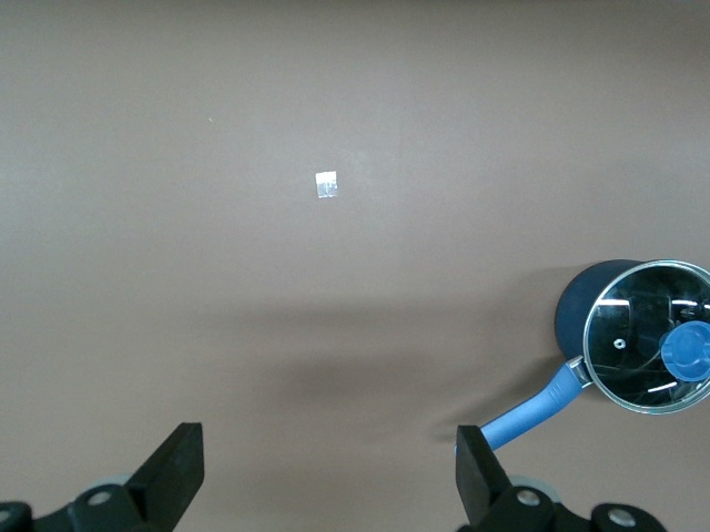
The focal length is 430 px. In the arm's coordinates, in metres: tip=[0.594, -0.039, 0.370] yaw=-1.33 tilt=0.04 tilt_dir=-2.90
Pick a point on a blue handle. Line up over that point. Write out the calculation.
Blue handle: pixel (566, 387)
Where the gripper would land: (350, 282)
Gap right in the image ≈ 0.236 m
Gap up in the image ≈ -0.107 m
Image right, in the arm's axes = (cos(yaw), sin(yaw)) = (cos(-1.33), sin(-1.33)) = (0.238, -0.971)
Image up, in the arm's axes = (-sin(yaw), cos(yaw)) = (0.971, 0.238)
Move = gap right × image right + gap up × image up = 0.236 × (0.238, -0.971) + (-0.107) × (0.971, 0.238) = (-0.048, -0.255) m
Goal = tip + move = (0.594, -0.039) + (-0.048, -0.255) = (0.546, -0.294) m
Length of the move = √((-0.048)² + (-0.255)²) = 0.259 m
Lined up before the move (within 0.02 m)? 0.259 ≥ 0.02, so no
